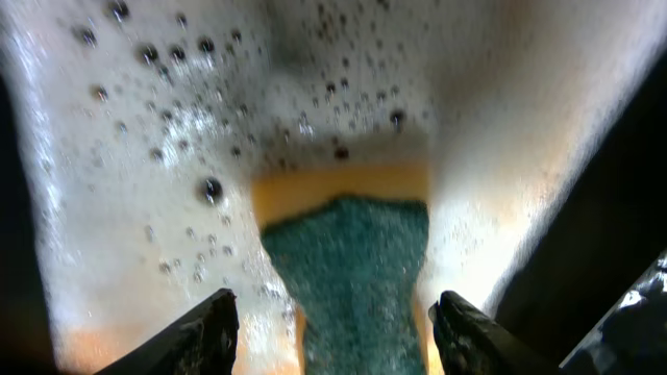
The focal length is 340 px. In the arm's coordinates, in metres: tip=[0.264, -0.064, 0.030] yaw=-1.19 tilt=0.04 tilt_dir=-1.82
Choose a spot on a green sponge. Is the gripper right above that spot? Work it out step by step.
Green sponge: pixel (346, 250)
Spot straight below the gripper: (330, 257)
Gap right in the image ≈ 0.005 m
Gap up in the image ≈ 0.002 m
Image right, in the arm's axes = (cos(yaw), sin(yaw)) = (cos(-1.19), sin(-1.19)) = (0.372, -0.928)
Image up, in the arm's axes = (-sin(yaw), cos(yaw)) = (0.928, 0.372)
Move = gap right × image right + gap up × image up = 0.005 × (0.372, -0.928) + 0.002 × (0.928, 0.372) = (0.004, -0.004) m
New position = tip + move = (0.264, -0.064) + (0.004, -0.004) = (0.268, -0.068) m
Distance to move = √(0.004² + (-0.004)²) = 0.006 m
Lined up (within 0.02 m)? 0.006 < 0.02, so yes
